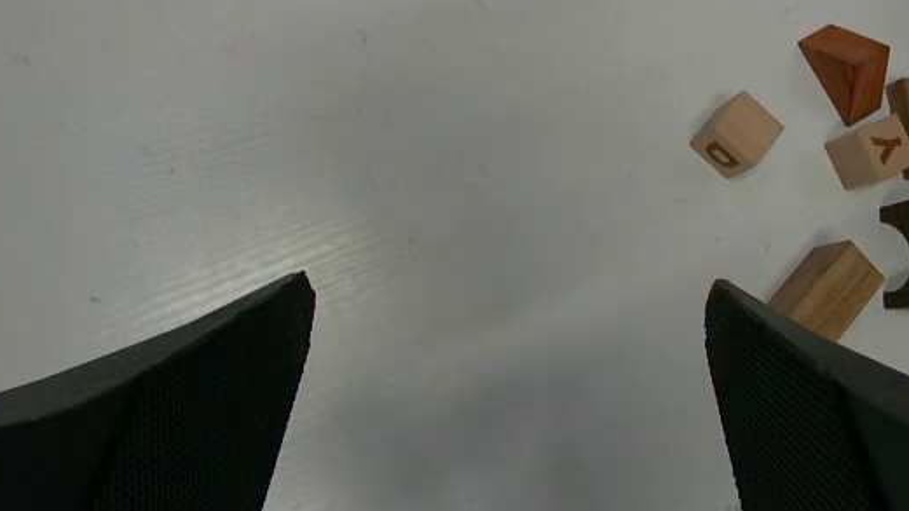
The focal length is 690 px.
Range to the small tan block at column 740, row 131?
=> 0.352 m
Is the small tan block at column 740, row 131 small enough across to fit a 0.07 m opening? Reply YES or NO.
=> YES
